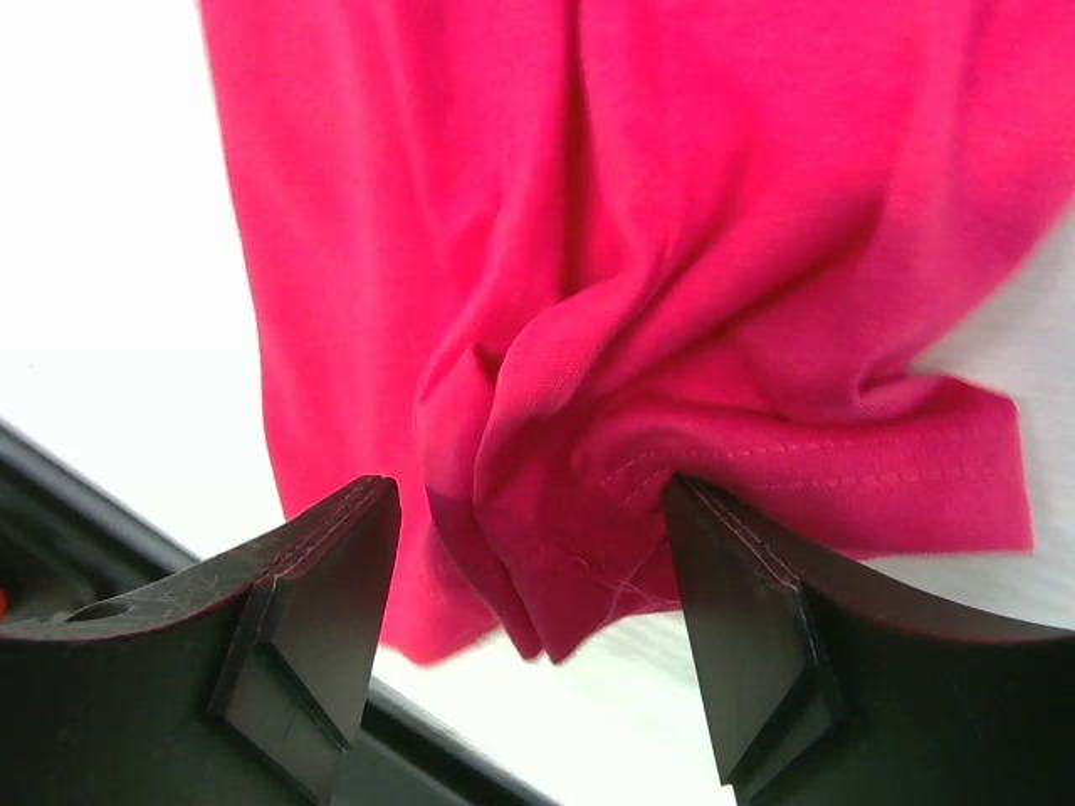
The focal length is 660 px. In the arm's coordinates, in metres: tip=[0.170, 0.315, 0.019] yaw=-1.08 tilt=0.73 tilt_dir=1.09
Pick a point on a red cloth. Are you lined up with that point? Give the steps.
Red cloth: at (580, 251)
Going straight down, the gripper lands at: (521, 483)
Gap right in the image ≈ 0.013 m
Gap up in the image ≈ 0.051 m
Image right, in the arm's axes = (cos(yaw), sin(yaw)) = (cos(-1.08), sin(-1.08)) = (0.471, -0.882)
Image up, in the arm's axes = (-sin(yaw), cos(yaw)) = (0.882, 0.471)
Move = gap right × image right + gap up × image up = 0.013 × (0.471, -0.882) + 0.051 × (0.882, 0.471) = (0.051, 0.013) m
Target = tip + move = (0.170, 0.315) + (0.051, 0.013) = (0.221, 0.328) m
Distance to move = √(0.051² + 0.013²) = 0.053 m
Lined up (within 0.02 m)? 0.053 ≥ 0.02, so no
